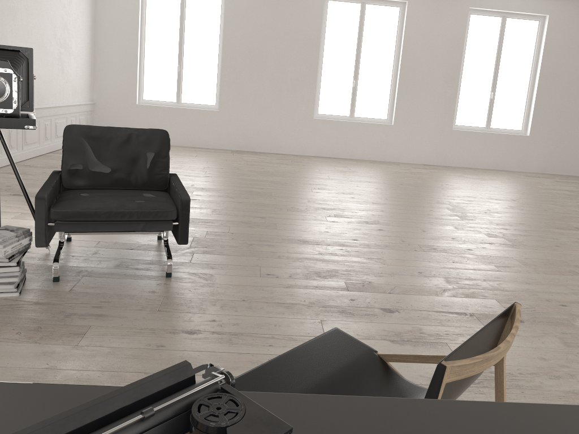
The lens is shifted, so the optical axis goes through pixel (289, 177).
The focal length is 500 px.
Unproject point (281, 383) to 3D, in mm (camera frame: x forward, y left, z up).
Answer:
(1660, 27, -688)

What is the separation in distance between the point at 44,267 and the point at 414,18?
9.32 m

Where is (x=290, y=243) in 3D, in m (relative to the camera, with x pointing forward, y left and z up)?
(4.55, -0.01, -0.60)

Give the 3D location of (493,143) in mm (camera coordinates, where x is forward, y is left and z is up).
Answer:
(11252, -4601, 761)

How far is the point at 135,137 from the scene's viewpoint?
4.02 m

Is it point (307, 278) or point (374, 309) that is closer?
point (374, 309)

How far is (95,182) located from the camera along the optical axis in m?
3.86

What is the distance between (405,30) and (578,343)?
8756 mm

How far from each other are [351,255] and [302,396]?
11.8ft

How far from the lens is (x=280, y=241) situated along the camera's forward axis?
457 cm

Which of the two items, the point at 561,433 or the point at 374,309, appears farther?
the point at 374,309

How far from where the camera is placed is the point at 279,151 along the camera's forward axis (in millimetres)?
10999

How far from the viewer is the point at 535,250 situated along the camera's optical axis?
5003mm

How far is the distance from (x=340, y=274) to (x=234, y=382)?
3.25 meters

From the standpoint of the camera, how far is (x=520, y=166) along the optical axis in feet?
37.3

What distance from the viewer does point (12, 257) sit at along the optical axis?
300 cm

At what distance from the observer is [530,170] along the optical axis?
11.4 metres

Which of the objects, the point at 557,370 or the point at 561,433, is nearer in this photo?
the point at 561,433

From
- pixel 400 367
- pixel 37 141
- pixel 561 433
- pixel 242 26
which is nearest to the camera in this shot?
pixel 561 433

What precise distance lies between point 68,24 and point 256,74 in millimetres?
3733

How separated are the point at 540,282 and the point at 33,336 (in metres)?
3.68

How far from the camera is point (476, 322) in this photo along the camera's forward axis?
3.21 metres

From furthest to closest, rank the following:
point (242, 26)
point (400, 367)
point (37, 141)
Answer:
point (242, 26)
point (37, 141)
point (400, 367)
